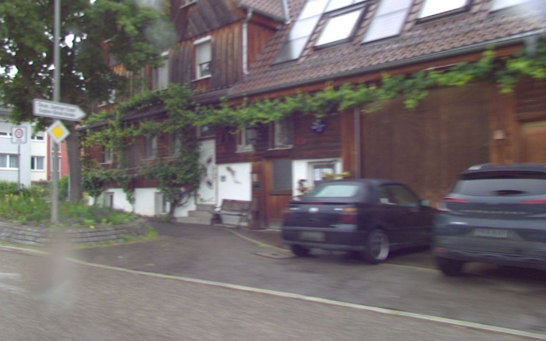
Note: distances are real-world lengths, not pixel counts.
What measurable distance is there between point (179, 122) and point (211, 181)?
2.15 m

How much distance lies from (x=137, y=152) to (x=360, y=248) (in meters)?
12.7

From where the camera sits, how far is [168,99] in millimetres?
17137

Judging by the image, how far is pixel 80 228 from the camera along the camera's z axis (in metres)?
10.1

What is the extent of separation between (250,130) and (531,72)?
681 centimetres

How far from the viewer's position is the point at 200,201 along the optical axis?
16.2 m

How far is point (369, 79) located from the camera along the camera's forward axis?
11822mm

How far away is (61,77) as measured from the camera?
13562 millimetres

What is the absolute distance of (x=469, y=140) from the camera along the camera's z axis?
35.9 feet

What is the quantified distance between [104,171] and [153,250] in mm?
10857

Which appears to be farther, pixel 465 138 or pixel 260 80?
pixel 260 80

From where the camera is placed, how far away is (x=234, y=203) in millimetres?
15010

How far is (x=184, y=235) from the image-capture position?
40.6 ft

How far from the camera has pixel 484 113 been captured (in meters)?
10.8

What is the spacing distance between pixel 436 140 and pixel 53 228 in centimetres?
858

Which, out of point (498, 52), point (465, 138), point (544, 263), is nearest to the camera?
point (544, 263)

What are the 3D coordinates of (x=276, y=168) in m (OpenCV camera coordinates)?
(0.06, -0.06, 14.55)

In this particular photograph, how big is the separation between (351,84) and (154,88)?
8.85m

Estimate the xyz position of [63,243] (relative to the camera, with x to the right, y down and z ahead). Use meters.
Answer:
(-4.27, 1.45, 9.57)

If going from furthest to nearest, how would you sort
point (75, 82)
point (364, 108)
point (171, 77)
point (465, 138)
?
point (171, 77)
point (75, 82)
point (364, 108)
point (465, 138)

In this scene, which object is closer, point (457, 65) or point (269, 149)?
point (457, 65)

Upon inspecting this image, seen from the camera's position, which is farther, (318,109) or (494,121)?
(318,109)

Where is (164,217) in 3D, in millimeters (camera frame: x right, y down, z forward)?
(-3928, 1658, 17242)
